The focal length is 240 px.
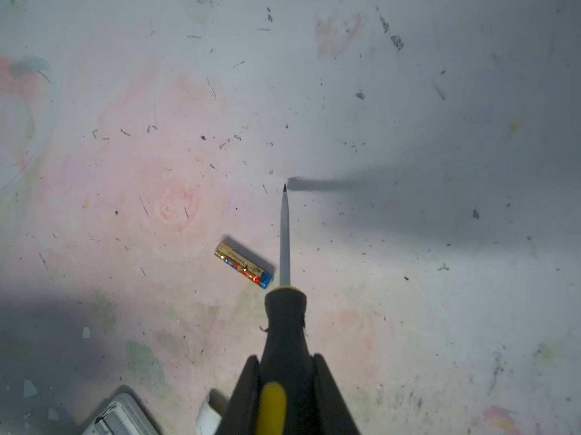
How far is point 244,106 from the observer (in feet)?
0.56

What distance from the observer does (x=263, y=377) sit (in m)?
0.07

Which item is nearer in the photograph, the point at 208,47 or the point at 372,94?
the point at 372,94

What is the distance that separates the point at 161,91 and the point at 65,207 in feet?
0.43

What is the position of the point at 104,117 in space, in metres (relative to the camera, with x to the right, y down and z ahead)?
(-0.151, -0.075, 0.197)

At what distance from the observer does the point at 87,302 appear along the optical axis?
20.6cm

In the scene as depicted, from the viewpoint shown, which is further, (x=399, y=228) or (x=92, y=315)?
(x=92, y=315)

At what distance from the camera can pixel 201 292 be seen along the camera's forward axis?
0.18 m

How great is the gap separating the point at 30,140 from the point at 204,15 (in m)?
0.19

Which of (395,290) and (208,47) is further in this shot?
(208,47)

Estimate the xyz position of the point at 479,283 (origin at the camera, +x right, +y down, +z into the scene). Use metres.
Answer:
(0.106, 0.035, 0.140)

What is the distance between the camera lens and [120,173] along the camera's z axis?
0.20 m

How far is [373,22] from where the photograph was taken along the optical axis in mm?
150

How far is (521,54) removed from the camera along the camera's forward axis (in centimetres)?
13.5

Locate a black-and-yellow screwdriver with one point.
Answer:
(284,319)

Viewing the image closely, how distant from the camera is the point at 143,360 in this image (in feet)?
0.64

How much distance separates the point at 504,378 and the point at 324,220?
0.13 m

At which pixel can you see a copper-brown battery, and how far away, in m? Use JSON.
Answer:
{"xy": [244, 265], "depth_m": 0.168}
